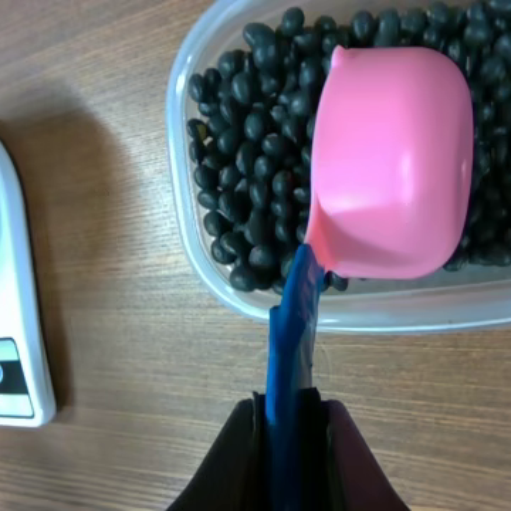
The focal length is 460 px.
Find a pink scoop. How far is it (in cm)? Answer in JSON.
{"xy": [393, 128], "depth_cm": 12.3}
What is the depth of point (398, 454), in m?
0.215
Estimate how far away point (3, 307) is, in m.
0.290
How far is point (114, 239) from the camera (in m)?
0.280
